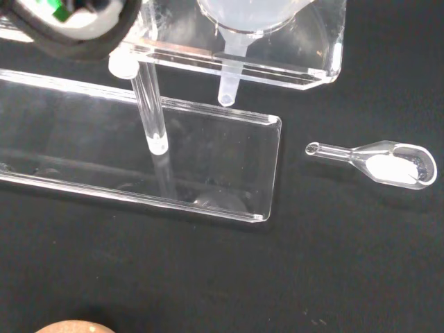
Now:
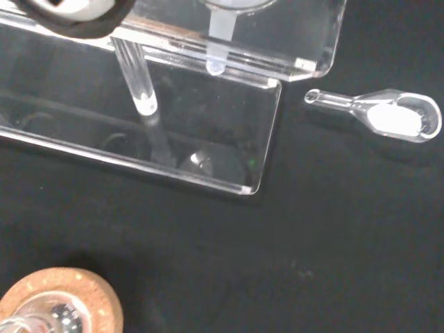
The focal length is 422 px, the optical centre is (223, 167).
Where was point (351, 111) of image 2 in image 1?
[350, 161]
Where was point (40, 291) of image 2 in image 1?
out of view
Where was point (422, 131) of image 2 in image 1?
[419, 179]
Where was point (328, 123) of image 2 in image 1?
[329, 173]
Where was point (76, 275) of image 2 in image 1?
[90, 327]
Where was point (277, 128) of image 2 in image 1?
[281, 179]
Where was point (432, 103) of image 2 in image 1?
[426, 152]
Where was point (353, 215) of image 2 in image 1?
[360, 261]
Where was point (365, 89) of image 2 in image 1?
[362, 141]
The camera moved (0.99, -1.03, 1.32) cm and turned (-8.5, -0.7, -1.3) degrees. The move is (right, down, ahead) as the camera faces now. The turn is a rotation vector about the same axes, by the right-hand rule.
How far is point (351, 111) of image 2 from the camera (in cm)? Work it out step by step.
Same point in image 1: (350, 161)
Lens distortion: small
With the camera's turn undone = (350, 161) rotated by (8.5, 0.7, 1.3) degrees = (358, 101)
Shift in y = 101 - 111 = -10 px
Pixels from centre = 101 - 167 = -66 px
Depth = (focal length · move down - pixels from centre · move ahead) / shift = (422 · (-1.03) - (-66) · 1.32) / (-10) = (-434.66 - (-87.12)) / (-10) = -347.54 / (-10) = 34.8 cm
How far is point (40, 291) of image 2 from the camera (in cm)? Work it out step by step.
Same point in image 1: out of view, so can't triangulate
Depth ≈ 27.3 cm
